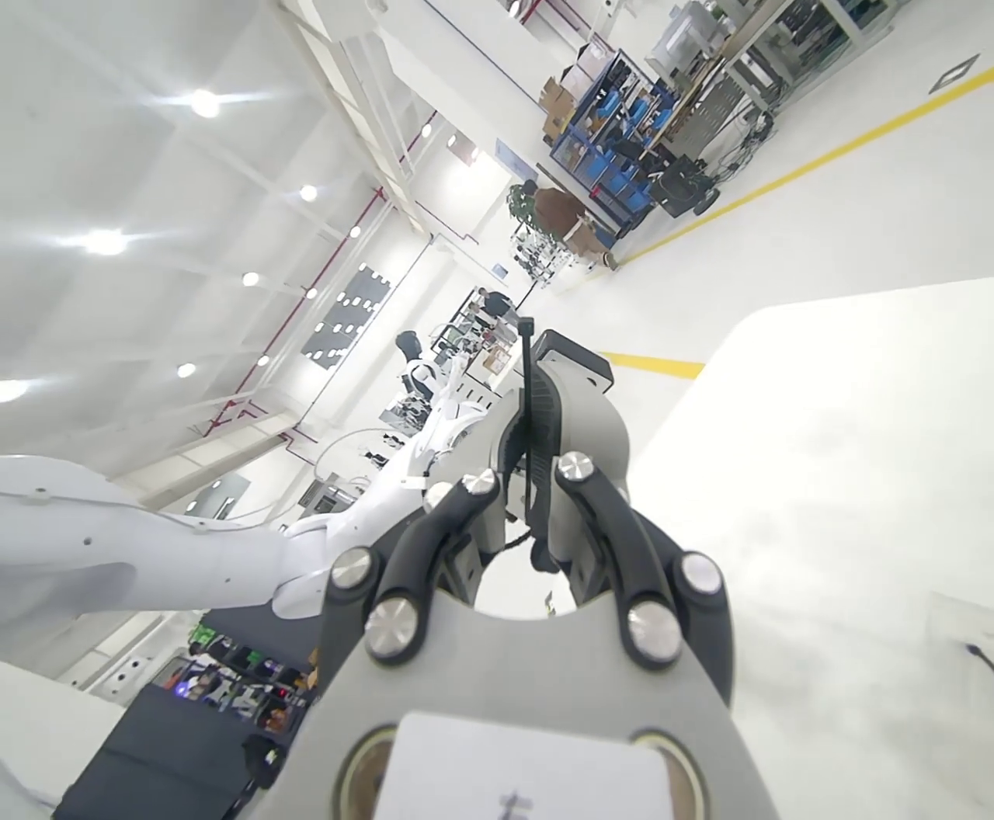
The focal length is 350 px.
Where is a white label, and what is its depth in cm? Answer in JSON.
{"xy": [450, 767], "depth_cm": 4.3}
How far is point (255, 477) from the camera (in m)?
6.108
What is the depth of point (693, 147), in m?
3.444
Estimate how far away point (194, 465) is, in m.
5.691
